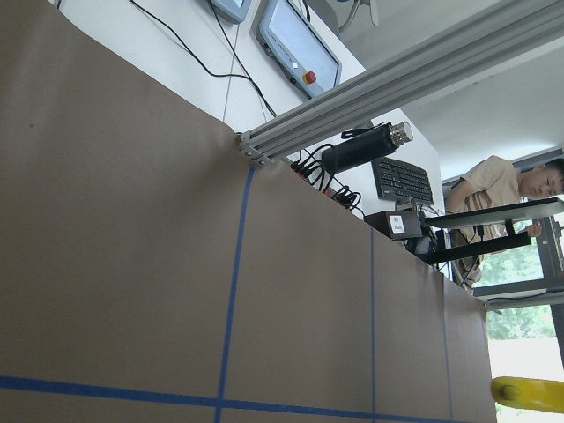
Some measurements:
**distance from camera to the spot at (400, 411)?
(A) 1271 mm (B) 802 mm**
B

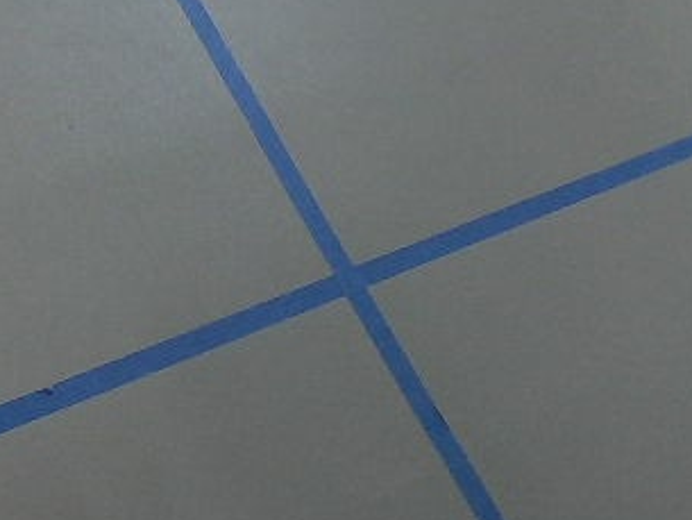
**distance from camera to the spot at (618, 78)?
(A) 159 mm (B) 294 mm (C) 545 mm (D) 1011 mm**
C

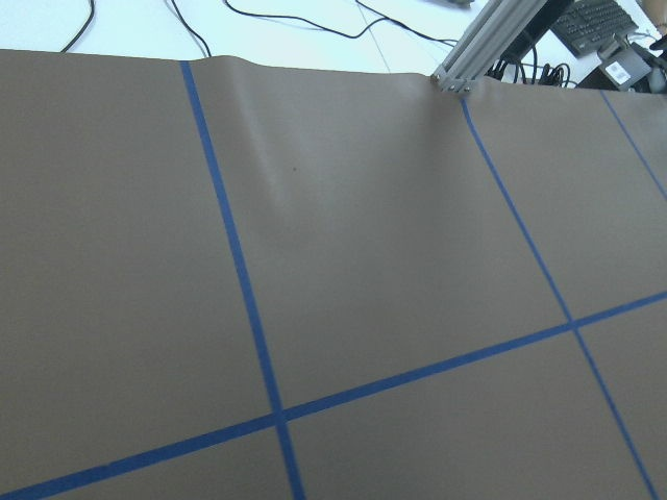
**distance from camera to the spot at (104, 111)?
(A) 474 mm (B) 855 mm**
A

